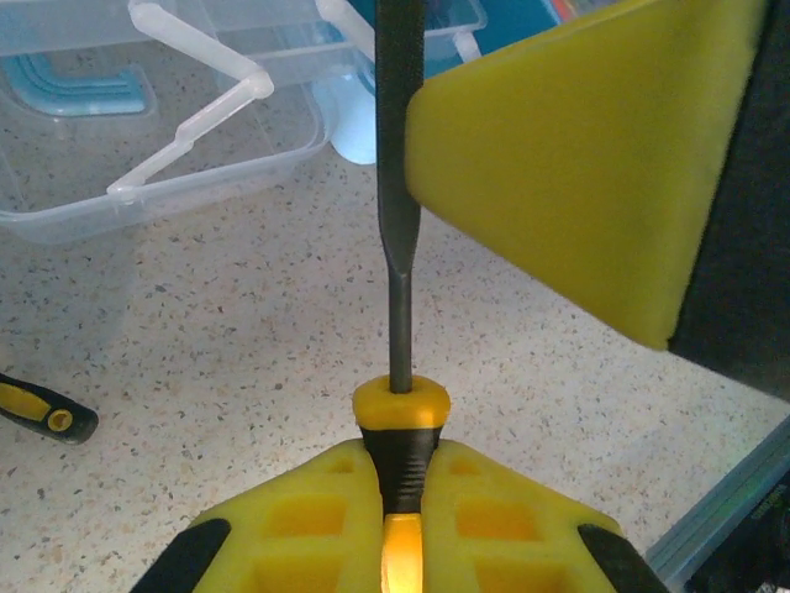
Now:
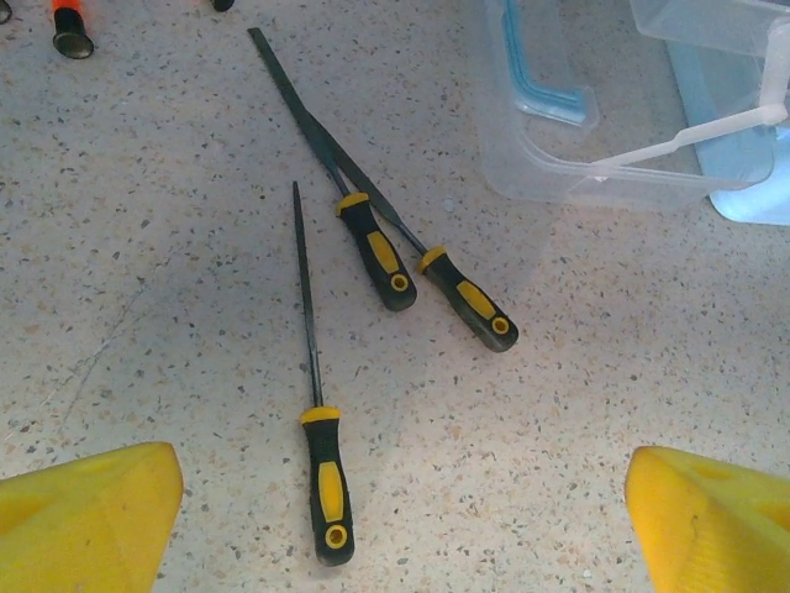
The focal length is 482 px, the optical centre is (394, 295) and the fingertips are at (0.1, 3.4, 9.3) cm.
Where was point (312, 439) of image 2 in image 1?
out of view
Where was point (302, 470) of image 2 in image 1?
out of view
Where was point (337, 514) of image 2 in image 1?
out of view
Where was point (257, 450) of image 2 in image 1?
out of view
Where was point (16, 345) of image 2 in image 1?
out of view
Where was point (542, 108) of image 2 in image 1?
[79, 108]
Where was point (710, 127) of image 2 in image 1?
[210, 114]
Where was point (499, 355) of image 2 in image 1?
[91, 441]
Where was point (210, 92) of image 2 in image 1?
out of view
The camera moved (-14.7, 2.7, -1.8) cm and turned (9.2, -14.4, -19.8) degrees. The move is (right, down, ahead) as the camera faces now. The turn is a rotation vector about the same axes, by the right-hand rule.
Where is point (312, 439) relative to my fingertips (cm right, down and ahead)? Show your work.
In image 1: out of view, so can't triangulate
Depth by eye ≈ 19.8 cm
Right of the camera = (x - centre x) × depth / focal length = (312 - 394) × 19.8 / 482 = -3.4 cm
Down from the camera = (y - centre y) × depth / focal length = (439 - 295) × 19.8 / 482 = 5.9 cm
Offset = (right, down, depth) - fingertips = (-3.4, 5.9, 19.8) - (0.1, 3.4, 9.3) = (-3.5, 2.5, 10.5) cm
Would the fingertips close on that exact spot? no
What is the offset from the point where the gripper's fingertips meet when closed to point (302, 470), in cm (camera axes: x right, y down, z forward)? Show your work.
In image 1: out of view, so can't triangulate
Depth by eye ≈ 20.2 cm
Right of the camera = (x - centre x) × depth / focal length = (302 - 394) × 20.2 / 482 = -3.9 cm
Down from the camera = (y - centre y) × depth / focal length = (470 - 295) × 20.2 / 482 = 7.3 cm
Offset = (right, down, depth) - fingertips = (-3.9, 7.3, 20.2) - (0.1, 3.4, 9.3) = (-4.0, 3.9, 10.9) cm
Would the fingertips close on that exact spot? no
